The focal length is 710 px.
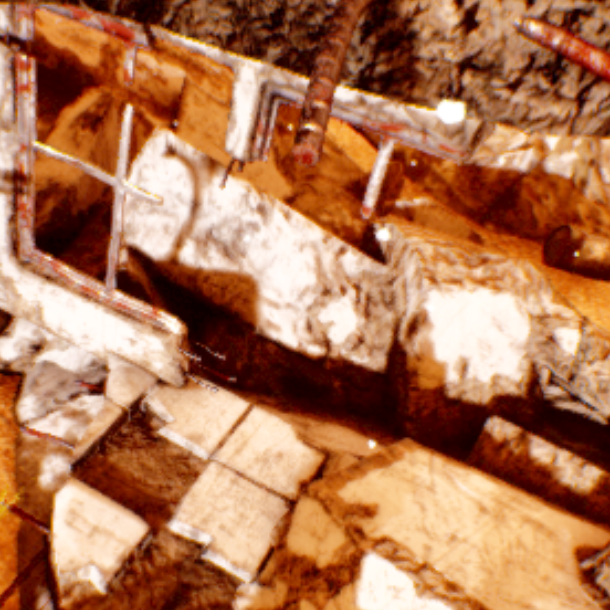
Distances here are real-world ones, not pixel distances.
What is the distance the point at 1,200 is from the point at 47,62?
3.76 metres

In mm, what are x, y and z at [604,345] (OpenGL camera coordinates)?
(2043, -316, -5134)

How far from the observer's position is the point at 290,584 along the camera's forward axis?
339 cm

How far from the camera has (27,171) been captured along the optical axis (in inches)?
159

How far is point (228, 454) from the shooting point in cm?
398

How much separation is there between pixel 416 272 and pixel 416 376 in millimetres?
732

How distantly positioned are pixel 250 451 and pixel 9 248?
196cm

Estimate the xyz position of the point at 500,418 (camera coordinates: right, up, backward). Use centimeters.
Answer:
(130, -80, -491)

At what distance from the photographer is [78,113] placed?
18.8ft

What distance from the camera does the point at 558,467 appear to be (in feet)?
15.4

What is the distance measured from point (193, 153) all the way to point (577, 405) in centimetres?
353

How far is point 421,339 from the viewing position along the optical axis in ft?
16.6

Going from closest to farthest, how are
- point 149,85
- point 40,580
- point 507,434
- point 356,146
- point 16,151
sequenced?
point 40,580 → point 16,151 → point 507,434 → point 149,85 → point 356,146

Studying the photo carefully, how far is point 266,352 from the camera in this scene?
208 inches

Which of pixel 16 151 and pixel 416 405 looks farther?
pixel 416 405

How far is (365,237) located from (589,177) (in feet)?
17.8

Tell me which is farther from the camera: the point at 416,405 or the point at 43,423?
the point at 416,405

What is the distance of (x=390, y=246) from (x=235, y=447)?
2.23 metres

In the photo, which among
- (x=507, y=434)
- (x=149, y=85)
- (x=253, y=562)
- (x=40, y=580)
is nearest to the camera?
(x=253, y=562)

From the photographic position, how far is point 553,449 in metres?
4.75

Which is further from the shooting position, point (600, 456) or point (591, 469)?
point (600, 456)

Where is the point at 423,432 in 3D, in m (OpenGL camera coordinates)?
(0.83, -0.94, -5.14)

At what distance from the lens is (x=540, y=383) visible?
538 cm
